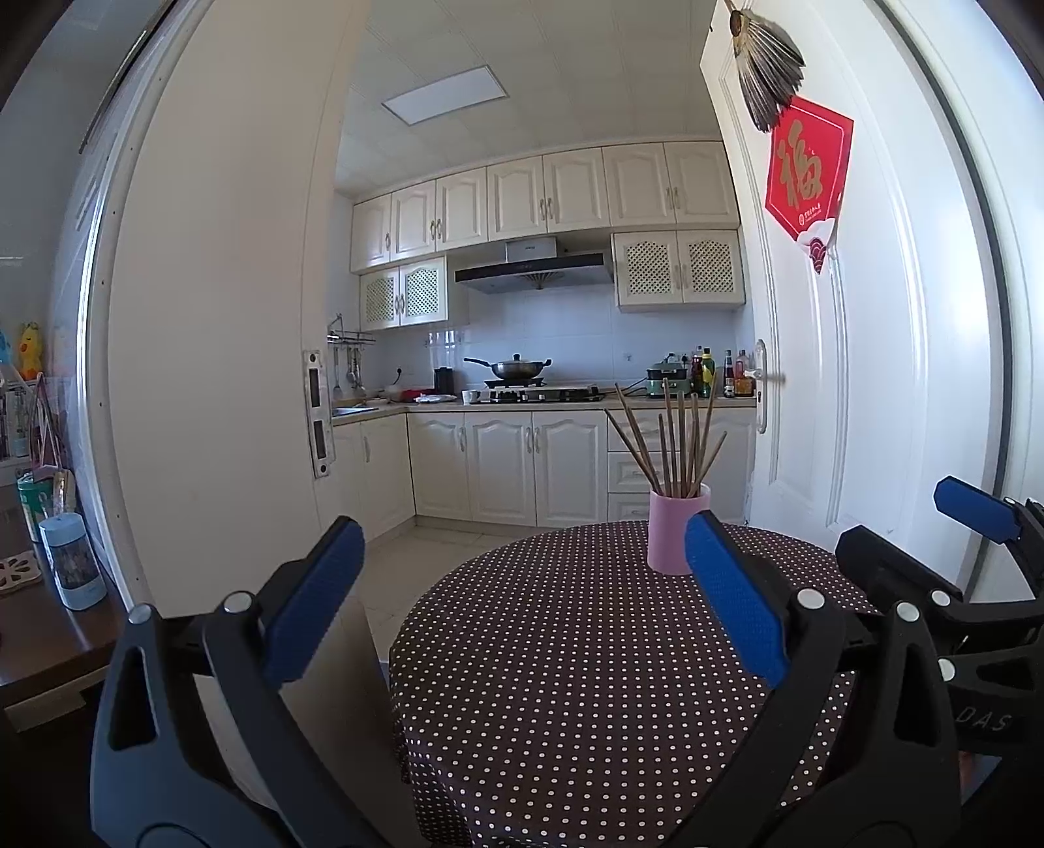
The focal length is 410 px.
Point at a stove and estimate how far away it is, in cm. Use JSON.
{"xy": [534, 393], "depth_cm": 229.7}
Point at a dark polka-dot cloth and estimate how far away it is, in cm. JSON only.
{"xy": [571, 690], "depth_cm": 27.6}
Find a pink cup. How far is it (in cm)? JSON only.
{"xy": [669, 513], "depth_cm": 45.7}
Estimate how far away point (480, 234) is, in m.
2.304
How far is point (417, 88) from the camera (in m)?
1.409
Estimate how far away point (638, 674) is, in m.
0.287
